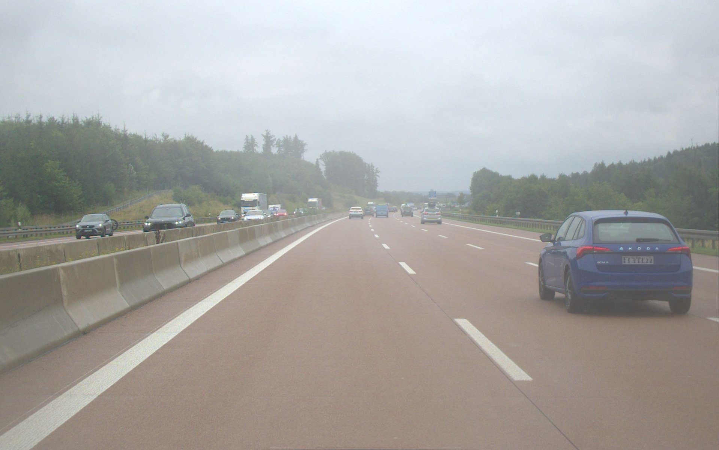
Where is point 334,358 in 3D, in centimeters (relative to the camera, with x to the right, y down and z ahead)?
(-23, 136, 1276)

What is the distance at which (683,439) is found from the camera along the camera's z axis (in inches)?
334

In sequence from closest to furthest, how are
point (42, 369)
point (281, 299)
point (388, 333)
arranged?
point (42, 369) → point (388, 333) → point (281, 299)

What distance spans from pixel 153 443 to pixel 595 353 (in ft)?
21.1

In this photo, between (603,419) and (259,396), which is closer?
(603,419)

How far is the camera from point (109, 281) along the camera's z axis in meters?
16.8

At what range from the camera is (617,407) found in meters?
9.77

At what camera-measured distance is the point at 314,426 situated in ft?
28.7

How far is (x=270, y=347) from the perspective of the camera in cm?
1362

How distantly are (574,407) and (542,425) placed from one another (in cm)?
97

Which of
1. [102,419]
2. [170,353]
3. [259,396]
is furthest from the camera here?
[170,353]

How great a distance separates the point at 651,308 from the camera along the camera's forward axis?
62.7 feet

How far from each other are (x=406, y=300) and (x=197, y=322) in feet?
15.8

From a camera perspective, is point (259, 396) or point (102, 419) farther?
point (259, 396)

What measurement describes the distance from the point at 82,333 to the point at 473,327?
4852 mm

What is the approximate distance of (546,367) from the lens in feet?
39.7

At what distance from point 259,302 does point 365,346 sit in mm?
6052

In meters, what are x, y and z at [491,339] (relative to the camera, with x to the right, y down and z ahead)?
(1.53, 1.35, 14.55)

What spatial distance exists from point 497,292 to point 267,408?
13359 mm

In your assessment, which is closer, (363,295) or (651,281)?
(651,281)

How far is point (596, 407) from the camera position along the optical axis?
983 cm

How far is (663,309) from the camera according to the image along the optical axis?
62.6 ft

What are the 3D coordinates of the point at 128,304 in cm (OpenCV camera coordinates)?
(-309, 112, 1733)
